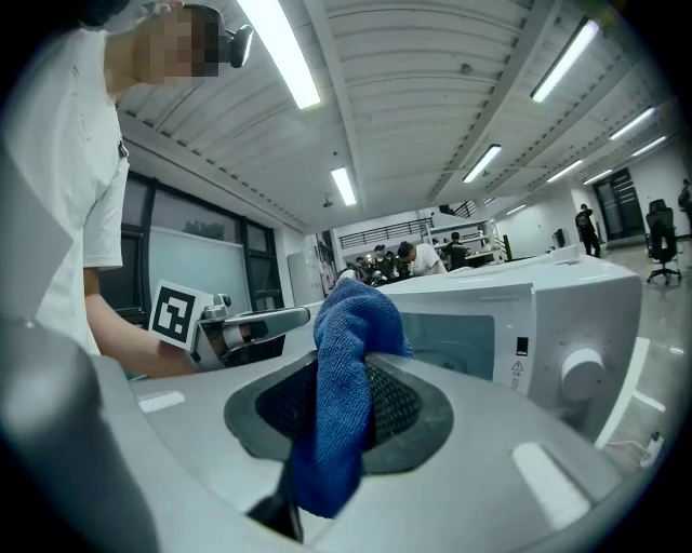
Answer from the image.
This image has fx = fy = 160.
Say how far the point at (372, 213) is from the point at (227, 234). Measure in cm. 320.5 cm
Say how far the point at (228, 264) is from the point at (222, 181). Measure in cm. 119.1 cm
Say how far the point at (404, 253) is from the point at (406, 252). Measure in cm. 1.9 cm
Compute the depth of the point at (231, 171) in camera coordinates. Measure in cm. 176.3 cm
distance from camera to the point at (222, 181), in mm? 1745 mm
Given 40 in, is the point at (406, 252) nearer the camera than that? no
